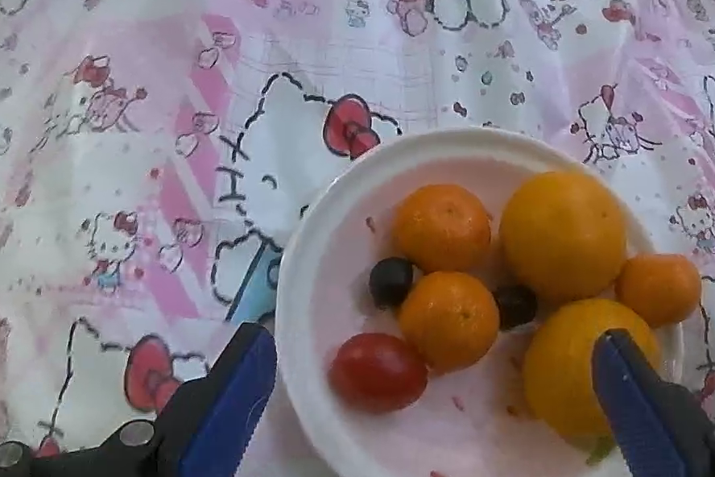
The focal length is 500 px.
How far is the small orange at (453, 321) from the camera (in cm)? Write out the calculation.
Actual size ≈ 4.2 cm
Edges: (418, 281), (483, 355)
Apparent size = sqrt((483 - 418)^2 + (355 - 281)^2) = 98 px
Depth = focal length * actual size / apparent size = 500 * 4.2 / 98 = 21.4 cm
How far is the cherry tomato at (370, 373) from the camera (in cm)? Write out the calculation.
Actual size ≈ 4.0 cm
Edges: (329, 373), (427, 373)
Apparent size = 427 - 329 = 98 px
Depth = focal length * actual size / apparent size = 500 * 4.0 / 98 = 20.4 cm
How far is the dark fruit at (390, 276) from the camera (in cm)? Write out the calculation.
Actual size ≈ 2.3 cm
Edges: (390, 257), (390, 308)
Apparent size = 308 - 257 = 51 px
Depth = focal length * actual size / apparent size = 500 * 2.3 / 51 = 22.5 cm
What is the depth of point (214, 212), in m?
0.213
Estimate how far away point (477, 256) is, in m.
0.224
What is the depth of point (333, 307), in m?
0.214
